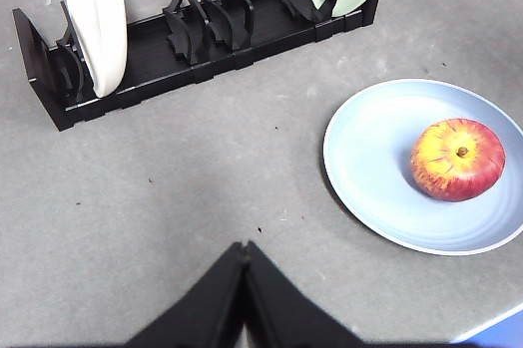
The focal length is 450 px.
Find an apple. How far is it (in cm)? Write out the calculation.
Pixel: (458, 159)
Endpoints: (447, 119), (467, 198)
Span in the image = √((467 - 447)² + (198 - 119)²) = 81 px
Physical span ≈ 7.3 cm
Depth = focal length × physical span / span in the image = 450 × 7.3 / 81 = 40.6 cm
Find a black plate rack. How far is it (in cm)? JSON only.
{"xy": [179, 47], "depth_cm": 54.0}
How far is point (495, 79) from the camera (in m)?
0.51
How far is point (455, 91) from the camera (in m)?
0.48
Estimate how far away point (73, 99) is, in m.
0.50
